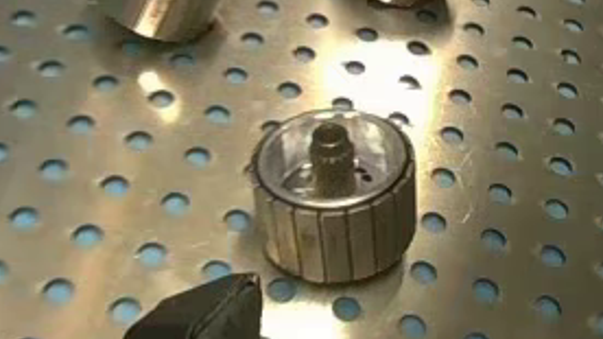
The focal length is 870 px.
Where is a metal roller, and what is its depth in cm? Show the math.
Position in the image: (330, 171)
Endpoints: (256, 196), (414, 196)
Apparent size = 414 - 256 = 158 px
Physical size ≈ 3.3 cm
Depth = focal length · physical size / apparent size = 870 · 3.3 / 158 = 18.2 cm
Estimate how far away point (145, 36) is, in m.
0.229
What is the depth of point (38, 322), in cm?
17.4
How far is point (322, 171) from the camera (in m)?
0.177
